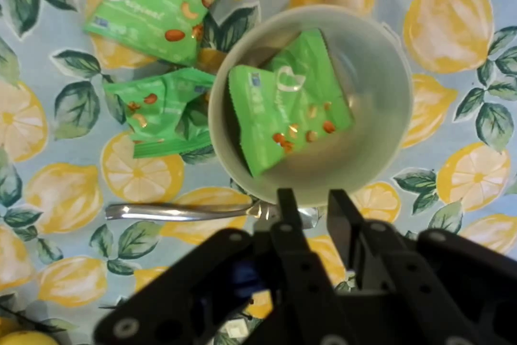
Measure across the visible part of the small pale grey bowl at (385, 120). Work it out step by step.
True size ~ 14.1 cm
Edges: (219, 69), (400, 144)
Size in pixels = sqrt((400 - 219)**2 + (144 - 69)**2) = 196 px
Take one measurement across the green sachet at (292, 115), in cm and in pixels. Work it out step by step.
True size ~ 6.7 cm
Edges: (266, 65), (307, 144)
Size in pixels = sqrt((307 - 266)**2 + (144 - 65)**2) = 89 px
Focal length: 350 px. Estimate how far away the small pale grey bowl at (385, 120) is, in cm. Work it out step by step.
Distance = focal length * true size / size in pixels = 350 * 14.1 / 196 = 25.2 cm
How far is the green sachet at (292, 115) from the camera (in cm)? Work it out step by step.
Distance = focal length * true size / size in pixels = 350 * 6.7 / 89 = 26.3 cm
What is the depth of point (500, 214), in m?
0.38
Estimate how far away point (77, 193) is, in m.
0.34
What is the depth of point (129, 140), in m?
0.32
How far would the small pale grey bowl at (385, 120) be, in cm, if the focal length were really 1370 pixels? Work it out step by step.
Distance = focal length * true size / size in pixels = 1370 * 14.1 / 196 = 98.6 cm
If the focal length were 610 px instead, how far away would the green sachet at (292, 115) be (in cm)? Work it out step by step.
Distance = focal length * true size / size in pixels = 610 * 6.7 / 89 = 45.9 cm
